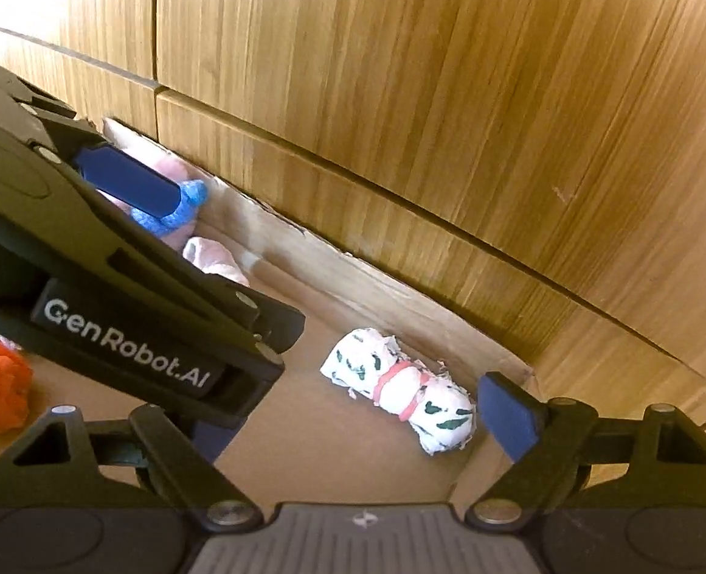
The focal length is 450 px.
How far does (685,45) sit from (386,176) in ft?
0.429

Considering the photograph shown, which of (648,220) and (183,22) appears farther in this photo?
(183,22)

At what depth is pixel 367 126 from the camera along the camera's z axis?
0.179 metres

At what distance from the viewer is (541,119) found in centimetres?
13.9

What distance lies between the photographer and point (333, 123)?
0.186 meters

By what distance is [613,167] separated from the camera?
0.134m

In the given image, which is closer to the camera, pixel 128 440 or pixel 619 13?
pixel 128 440

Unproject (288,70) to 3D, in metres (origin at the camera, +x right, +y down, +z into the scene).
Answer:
(-0.029, -0.095, 0.181)

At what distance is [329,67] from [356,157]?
4.1cm

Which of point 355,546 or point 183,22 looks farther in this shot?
point 183,22

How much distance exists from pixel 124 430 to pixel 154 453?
0.045ft

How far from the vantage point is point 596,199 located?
144 millimetres

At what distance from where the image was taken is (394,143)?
177 millimetres

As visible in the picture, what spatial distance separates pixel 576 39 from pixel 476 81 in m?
0.040

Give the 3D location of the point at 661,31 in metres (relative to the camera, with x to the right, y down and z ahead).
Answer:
(0.095, -0.078, 0.098)

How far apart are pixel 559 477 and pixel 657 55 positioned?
0.415 feet

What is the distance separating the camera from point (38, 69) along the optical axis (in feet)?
0.954

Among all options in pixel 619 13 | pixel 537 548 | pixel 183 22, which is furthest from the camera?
pixel 183 22

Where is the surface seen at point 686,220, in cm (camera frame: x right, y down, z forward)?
(11.8, -2.2, 12.6)

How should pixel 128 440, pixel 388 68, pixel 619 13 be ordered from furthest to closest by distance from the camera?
pixel 388 68 → pixel 619 13 → pixel 128 440

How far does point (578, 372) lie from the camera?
0.613ft

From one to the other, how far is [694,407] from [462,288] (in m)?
0.129

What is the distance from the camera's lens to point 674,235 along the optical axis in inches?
5.19
